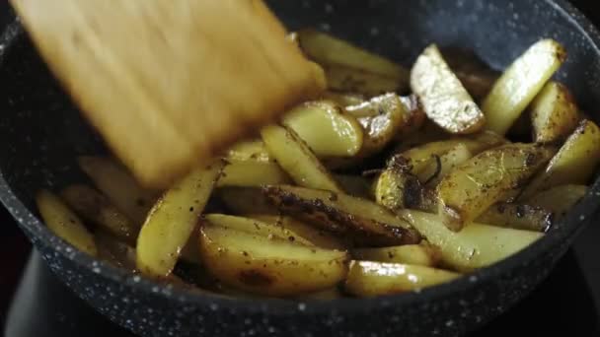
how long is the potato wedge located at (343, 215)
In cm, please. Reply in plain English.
6.8 centimeters.
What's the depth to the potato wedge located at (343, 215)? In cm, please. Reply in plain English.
Maybe 54.2 centimeters.
